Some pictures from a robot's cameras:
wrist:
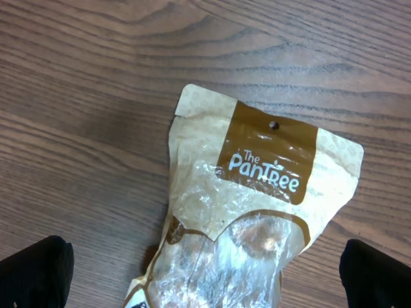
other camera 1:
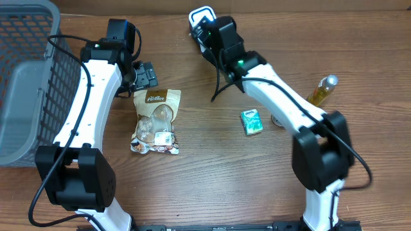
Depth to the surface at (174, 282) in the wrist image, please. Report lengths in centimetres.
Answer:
22 centimeters
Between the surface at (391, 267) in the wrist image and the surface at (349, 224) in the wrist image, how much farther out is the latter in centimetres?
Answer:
17 centimeters
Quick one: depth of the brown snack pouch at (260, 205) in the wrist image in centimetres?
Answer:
21 centimeters
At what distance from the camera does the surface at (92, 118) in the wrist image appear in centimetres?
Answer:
23 centimeters
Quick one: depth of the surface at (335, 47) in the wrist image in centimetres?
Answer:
22 centimeters
